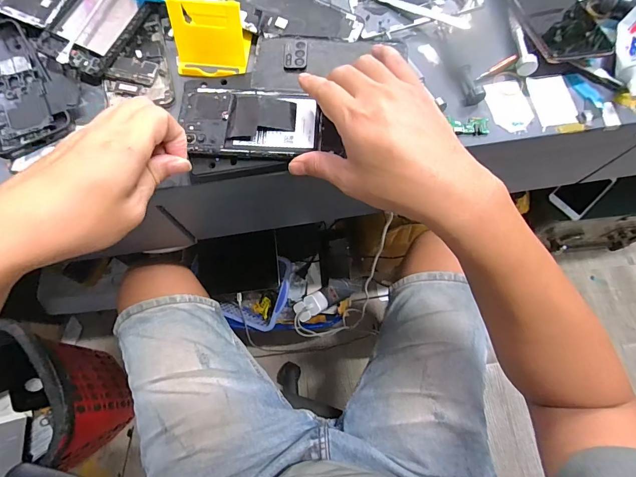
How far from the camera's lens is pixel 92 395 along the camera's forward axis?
73.1 centimetres

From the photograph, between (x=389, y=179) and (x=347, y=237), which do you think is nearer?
(x=389, y=179)

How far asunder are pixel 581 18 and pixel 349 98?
13.03 inches

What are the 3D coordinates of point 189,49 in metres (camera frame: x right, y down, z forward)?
(-0.134, -0.196, 0.360)

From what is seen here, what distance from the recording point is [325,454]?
1.482ft

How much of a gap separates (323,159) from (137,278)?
370 mm

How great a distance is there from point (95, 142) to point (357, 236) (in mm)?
661

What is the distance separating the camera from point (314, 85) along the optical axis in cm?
28.6

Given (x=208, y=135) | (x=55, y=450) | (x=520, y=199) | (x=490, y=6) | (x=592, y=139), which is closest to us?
(x=208, y=135)

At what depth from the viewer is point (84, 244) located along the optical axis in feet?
0.785

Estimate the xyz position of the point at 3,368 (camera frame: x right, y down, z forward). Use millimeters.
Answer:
(-554, 229, 610)

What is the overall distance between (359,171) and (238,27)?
0.693 feet

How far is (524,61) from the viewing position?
13.87 inches

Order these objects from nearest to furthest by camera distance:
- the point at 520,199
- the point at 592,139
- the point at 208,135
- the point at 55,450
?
the point at 208,135 < the point at 592,139 < the point at 55,450 < the point at 520,199

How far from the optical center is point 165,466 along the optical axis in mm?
431

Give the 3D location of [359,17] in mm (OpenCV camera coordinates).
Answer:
(47, -249, 391)

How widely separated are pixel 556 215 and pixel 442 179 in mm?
705

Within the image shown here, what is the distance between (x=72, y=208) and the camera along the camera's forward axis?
22.8 centimetres

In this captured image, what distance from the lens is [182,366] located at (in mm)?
462

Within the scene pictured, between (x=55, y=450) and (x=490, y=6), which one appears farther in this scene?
(x=55, y=450)

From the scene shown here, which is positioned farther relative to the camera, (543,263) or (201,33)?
(201,33)

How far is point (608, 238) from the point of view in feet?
3.470

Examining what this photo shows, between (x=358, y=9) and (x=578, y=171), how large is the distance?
43.5 centimetres
